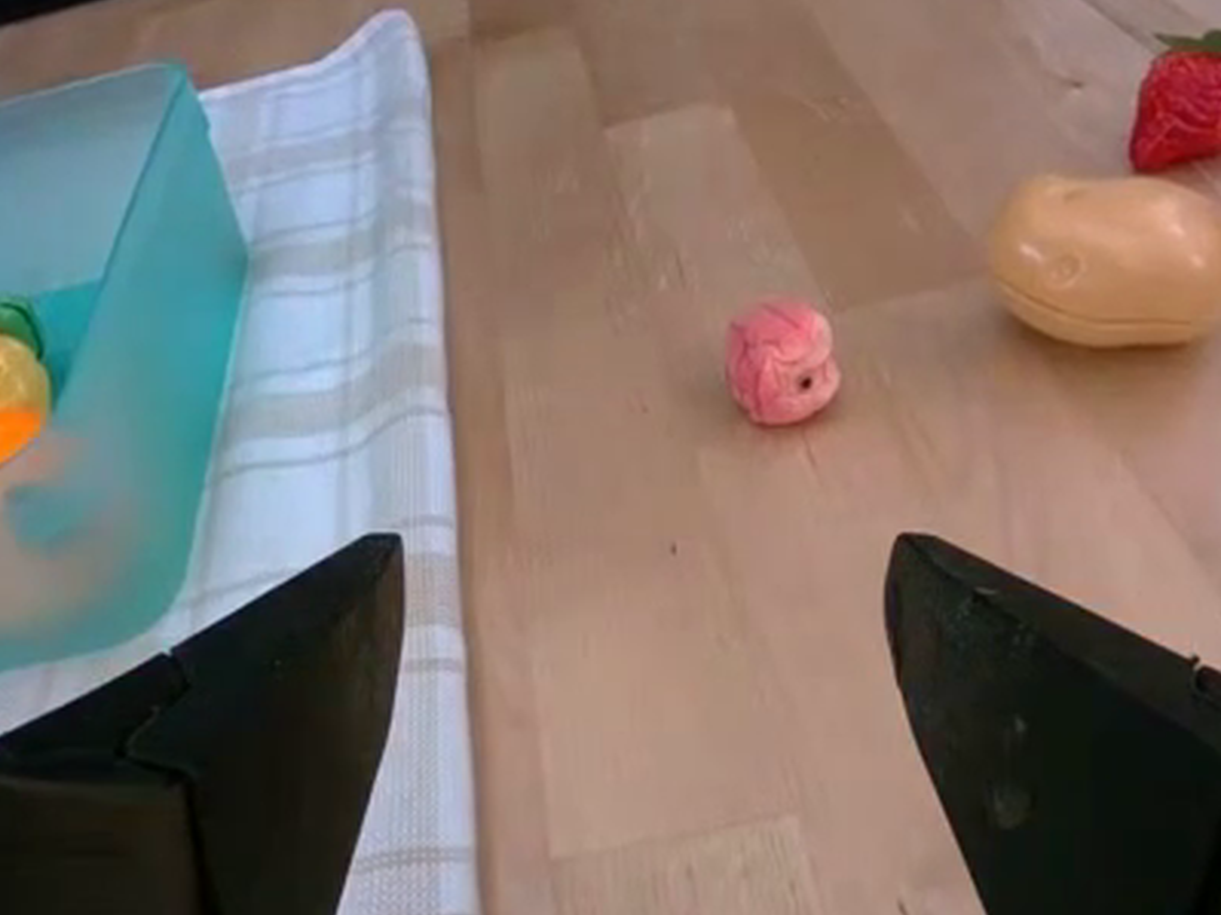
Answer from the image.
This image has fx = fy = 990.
[request] gripper aperture needed for the small pink toy fruit seen at [781, 368]?
[reply] Probably around 2.6 centimeters.
[request] What's the depth of the small pink toy fruit seen at [781, 368] in this frame?
[reply] The small pink toy fruit seen at [781, 368] sits about 24.0 centimeters away.
[request] Based on this photo, what's the distance between the small pink toy fruit seen at [781, 368] and the strawberry seen at [1210, 78]?
[reply] Roughly 15.6 centimeters.
[request] Which of these is closer to the viewer: the tan plastic potato seen at [1115, 249] or the strawberry seen at [1210, 78]?
[reply] the tan plastic potato
